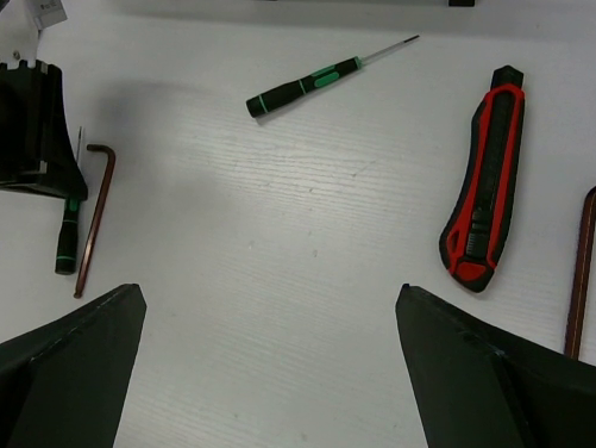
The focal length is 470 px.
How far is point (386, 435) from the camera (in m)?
0.312
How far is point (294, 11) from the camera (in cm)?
41.1
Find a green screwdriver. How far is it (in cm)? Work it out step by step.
Location: (288, 93)
Edges: (248, 110), (418, 35)
Span in pixels = √((418 - 248)² + (110 - 35)²) = 186 px
Actual span ≈ 14.7 cm
Distance from the camera = focal length · actual span / span in pixels = 470 · 14.7 / 186 = 37.1 cm
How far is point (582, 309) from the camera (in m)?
0.289
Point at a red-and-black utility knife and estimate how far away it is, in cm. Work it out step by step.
Location: (474, 237)
Edges: (461, 283), (519, 71)
Span in pixels = √((519 - 461)² + (283 - 71)²) = 220 px
Actual span ≈ 15.4 cm
Distance from the camera = focal length · actual span / span in pixels = 470 · 15.4 / 220 = 32.9 cm
